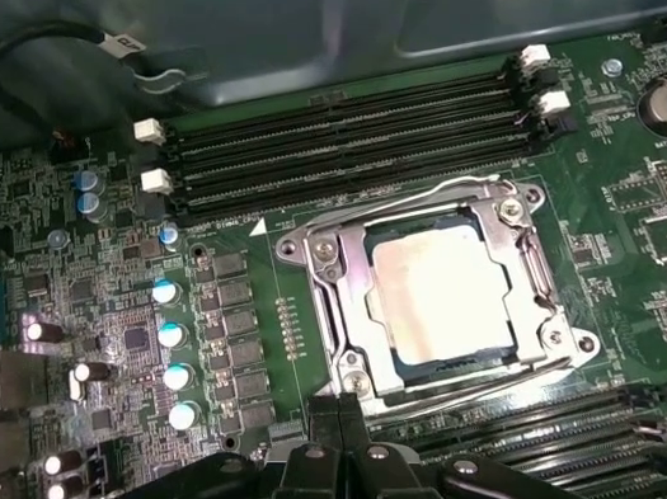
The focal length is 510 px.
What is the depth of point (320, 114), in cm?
19.5
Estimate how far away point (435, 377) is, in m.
0.169
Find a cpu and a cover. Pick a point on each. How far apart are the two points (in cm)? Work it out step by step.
Cpu: at (447, 292), depth ≈ 17.1 cm
Cover: at (332, 281), depth ≈ 17.7 cm
Offset across the image ≈ 3.9 cm
Depth offset = 17.7 - 17.1 = 0.6 cm
Total distance = √(offset across the image² + depth offset²) = √(3.9² + 0.6²) = 3.9 cm
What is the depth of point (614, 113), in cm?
20.1
